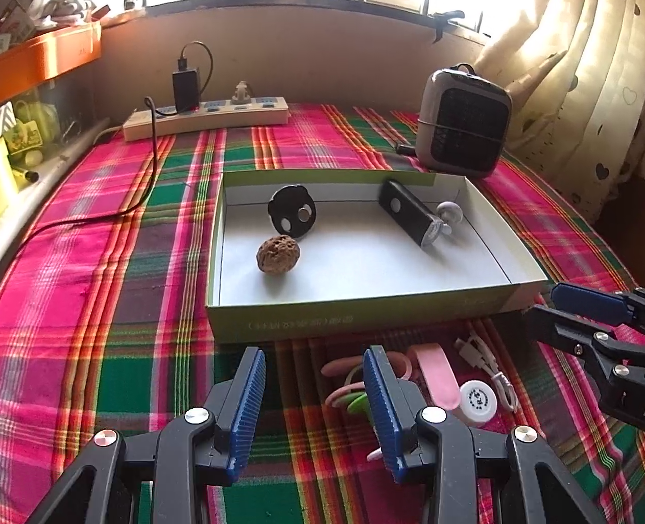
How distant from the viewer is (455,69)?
0.336 meters

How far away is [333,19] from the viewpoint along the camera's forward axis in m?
0.470

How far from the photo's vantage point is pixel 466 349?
0.610 feet

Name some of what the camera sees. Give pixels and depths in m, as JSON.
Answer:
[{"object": "walnut", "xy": [279, 255], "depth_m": 0.205}, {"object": "box", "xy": [364, 319], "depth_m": 0.182}]

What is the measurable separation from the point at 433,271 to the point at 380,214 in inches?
3.07

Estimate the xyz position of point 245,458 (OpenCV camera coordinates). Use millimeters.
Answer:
(-22, 56, 75)

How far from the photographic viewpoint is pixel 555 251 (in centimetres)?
29.4

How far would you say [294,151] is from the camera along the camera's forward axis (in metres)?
0.369

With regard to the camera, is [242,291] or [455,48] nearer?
[242,291]

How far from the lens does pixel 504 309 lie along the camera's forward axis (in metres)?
0.215

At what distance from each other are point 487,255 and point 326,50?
1.621 feet

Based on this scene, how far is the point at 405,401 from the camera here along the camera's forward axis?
0.084 metres

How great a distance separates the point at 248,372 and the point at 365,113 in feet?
1.803

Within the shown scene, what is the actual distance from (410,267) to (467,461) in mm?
193

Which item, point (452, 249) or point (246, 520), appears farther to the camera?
point (452, 249)

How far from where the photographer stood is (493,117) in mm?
318

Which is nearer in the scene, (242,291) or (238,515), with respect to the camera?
(238,515)

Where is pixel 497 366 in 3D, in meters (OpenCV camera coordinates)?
(0.113, 0.066, 0.173)
